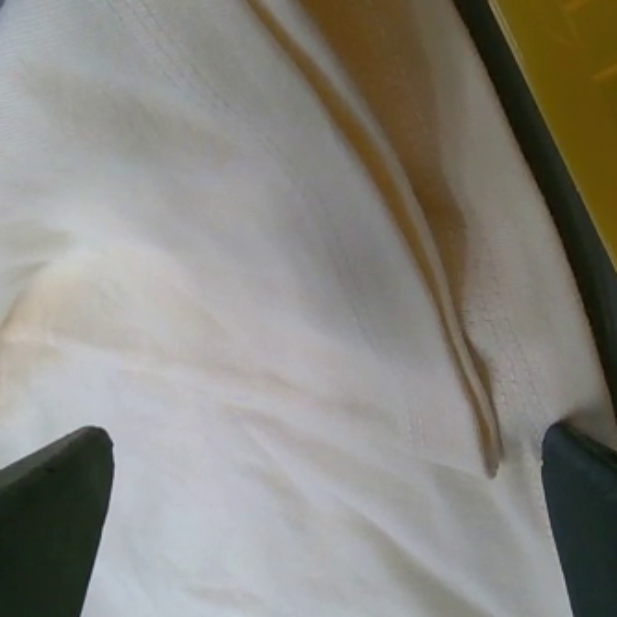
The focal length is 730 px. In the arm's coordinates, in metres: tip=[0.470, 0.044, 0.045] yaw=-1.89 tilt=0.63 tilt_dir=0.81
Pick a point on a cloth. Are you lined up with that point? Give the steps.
Cloth: at (228, 224)
Spot straight below the gripper: (381, 386)
Error right in the picture ≈ -0.033 m
Error up in the picture ≈ 0.034 m
Picture right, in the arm's axes = (cos(yaw), sin(yaw)) = (cos(-1.89), sin(-1.89)) = (-0.314, -0.949)
Picture up, in the arm's axes = (-sin(yaw), cos(yaw)) = (0.949, -0.314)
Move = error right × picture right + error up × picture up = -0.033 × (-0.314, -0.949) + 0.034 × (0.949, -0.314) = (0.043, 0.021) m
Target = tip + move = (0.470, 0.044) + (0.043, 0.021) = (0.513, 0.065) m
Length of the move = √(0.043² + 0.021²) = 0.048 m
Lined up (within 0.02 m)? 0.048 ≥ 0.02, so no
